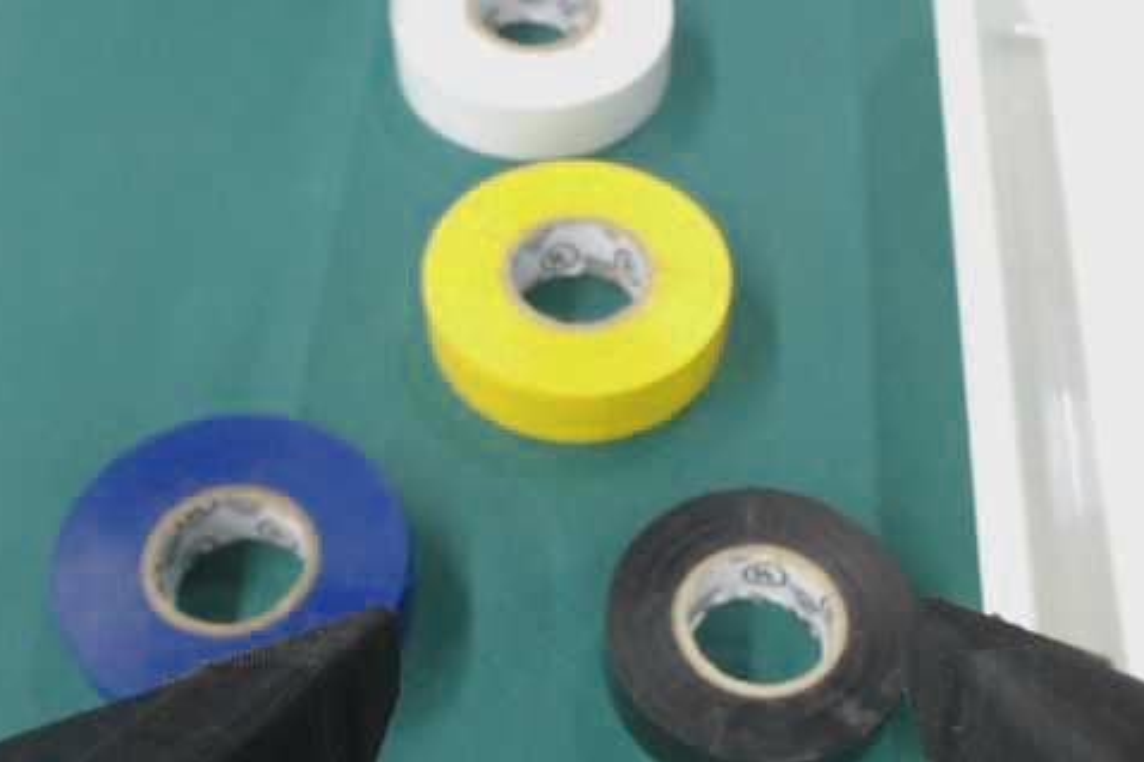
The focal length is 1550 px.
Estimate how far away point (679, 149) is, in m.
0.415
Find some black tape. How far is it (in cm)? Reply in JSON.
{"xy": [732, 741], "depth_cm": 31.2}
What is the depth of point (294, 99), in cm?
41.6
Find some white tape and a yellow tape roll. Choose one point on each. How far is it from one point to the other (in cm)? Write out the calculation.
White tape: at (505, 96), depth: about 39.6 cm
Yellow tape roll: at (552, 381), depth: about 35.3 cm
Gap across the image: about 8.0 cm
Depth gap = 39.6 - 35.3 = 4.3 cm
Distance = sqrt(gap across the image^2 + depth gap^2) = sqrt(8.0^2 + 4.3^2) = 9.1 cm
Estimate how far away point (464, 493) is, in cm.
35.8
